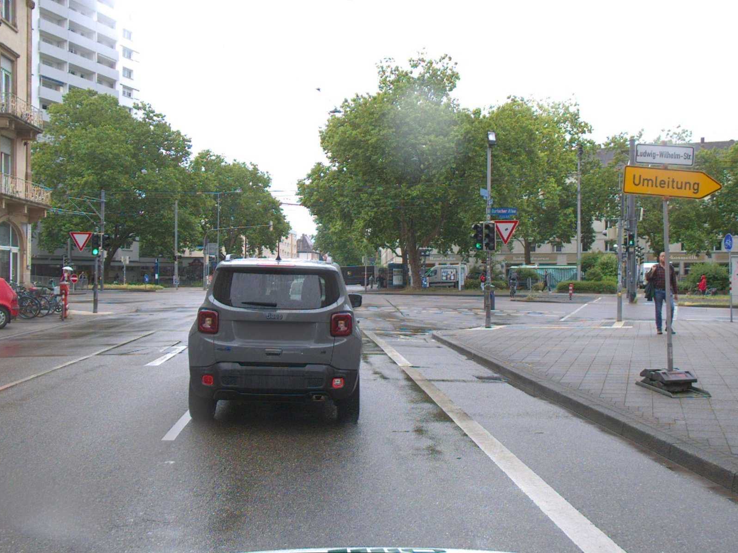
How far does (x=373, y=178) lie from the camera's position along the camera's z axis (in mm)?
65477

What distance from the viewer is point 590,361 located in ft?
41.0

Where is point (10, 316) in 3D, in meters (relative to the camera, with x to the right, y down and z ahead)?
(-10.19, 1.09, 20.90)

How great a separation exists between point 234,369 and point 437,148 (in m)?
56.2

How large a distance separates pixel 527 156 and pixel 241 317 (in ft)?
205

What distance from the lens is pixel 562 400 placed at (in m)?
9.55

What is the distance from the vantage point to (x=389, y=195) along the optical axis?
64.3 meters

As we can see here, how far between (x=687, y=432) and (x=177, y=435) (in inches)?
185

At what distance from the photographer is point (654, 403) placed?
334 inches

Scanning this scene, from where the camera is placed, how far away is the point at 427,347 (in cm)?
1652

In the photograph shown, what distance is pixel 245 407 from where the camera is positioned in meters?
7.45

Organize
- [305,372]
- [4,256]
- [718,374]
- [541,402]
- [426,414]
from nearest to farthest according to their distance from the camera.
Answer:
[305,372] → [426,414] → [541,402] → [718,374] → [4,256]

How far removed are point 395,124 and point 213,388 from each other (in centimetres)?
6000

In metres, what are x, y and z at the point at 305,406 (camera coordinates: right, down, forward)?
(-0.60, 1.17, 7.05)

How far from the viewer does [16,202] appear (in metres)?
33.6

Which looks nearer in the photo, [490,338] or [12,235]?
[490,338]

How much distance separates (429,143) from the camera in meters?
62.6

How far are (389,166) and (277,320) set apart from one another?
215 feet

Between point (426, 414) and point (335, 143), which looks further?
point (335, 143)

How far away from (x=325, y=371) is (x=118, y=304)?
106 ft

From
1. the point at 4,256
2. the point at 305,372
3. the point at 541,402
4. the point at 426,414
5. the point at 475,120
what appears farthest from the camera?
the point at 475,120

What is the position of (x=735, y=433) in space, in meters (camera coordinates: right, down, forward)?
(3.33, 1.36, 6.87)
